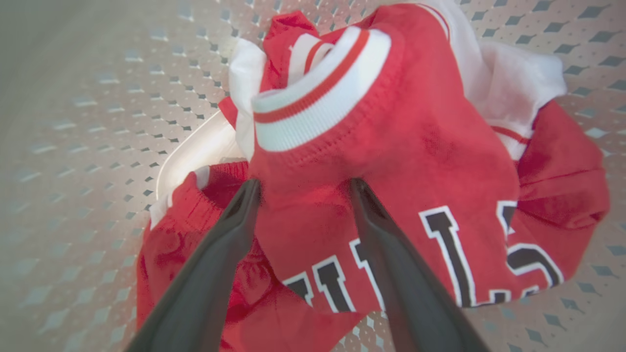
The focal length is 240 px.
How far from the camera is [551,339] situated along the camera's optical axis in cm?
10.7

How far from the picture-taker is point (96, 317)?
0.113 metres

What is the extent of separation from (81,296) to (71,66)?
10.8cm

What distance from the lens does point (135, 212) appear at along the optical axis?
0.530ft

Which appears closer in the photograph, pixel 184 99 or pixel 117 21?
pixel 117 21

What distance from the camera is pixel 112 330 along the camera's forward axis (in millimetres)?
116

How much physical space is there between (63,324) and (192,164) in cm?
12.4

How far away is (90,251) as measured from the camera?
4.90 inches

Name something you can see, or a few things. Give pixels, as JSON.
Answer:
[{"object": "clothing", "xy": [421, 146]}]

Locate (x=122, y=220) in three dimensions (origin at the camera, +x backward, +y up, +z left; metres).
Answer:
(-0.149, -0.034, 0.123)

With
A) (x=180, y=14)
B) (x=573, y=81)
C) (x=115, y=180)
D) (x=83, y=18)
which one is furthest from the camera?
(x=115, y=180)

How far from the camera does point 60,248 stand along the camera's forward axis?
111 millimetres

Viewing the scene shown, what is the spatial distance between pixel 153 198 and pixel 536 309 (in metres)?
0.252

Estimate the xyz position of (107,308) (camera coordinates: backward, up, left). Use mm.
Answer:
(-119, -74, 108)

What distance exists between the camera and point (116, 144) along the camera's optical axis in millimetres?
134

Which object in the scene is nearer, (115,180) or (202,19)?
(202,19)

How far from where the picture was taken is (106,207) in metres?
0.140

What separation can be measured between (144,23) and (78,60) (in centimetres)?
2.7
